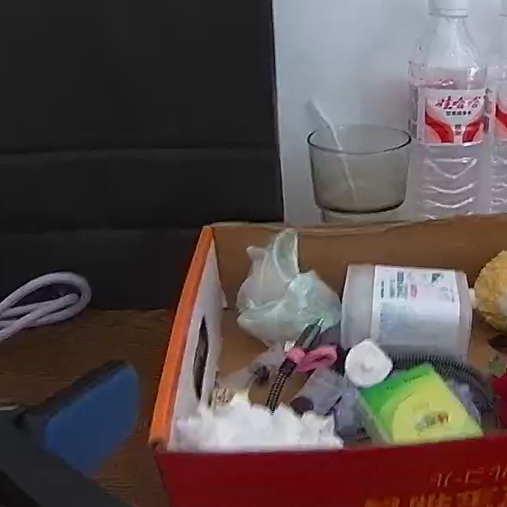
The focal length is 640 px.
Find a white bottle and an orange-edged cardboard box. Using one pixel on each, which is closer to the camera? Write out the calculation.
White bottle: pixel (444, 64), depth: about 49.4 cm
Orange-edged cardboard box: pixel (364, 489), depth: about 26.0 cm
Comparison: 26.0 < 49.4
Closer to the camera: orange-edged cardboard box
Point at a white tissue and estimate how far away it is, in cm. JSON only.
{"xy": [237, 425], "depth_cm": 28.5}
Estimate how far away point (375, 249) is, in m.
0.460
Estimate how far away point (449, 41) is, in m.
0.495
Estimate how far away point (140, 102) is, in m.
0.424
